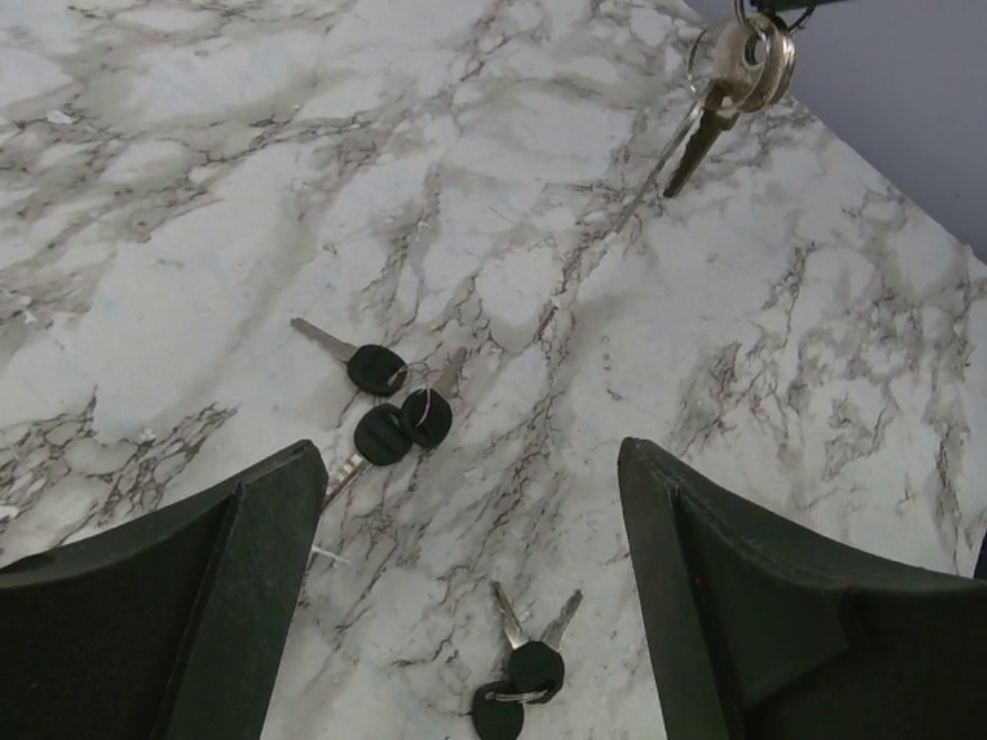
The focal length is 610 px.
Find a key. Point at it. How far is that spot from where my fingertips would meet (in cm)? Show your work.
Where the fingertips would meet: pixel (469, 453), depth ≈ 14.9 cm
Key: pixel (375, 369), depth ≈ 29.9 cm
Forward = object depth - fingertip depth = 29.9 - 14.9 = 15.0 cm
Right of the fingertips ≈ -5.4 cm
Down from the fingertips ≈ -2.3 cm
Distance = sqrt(forward^2 + right^2 + down^2) = sqrt(15.0^2 + (-5.4)^2 + (-2.3)^2) = 16.1 cm
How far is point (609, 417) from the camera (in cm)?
34.1
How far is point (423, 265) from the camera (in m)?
0.343
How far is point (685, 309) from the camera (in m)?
0.396
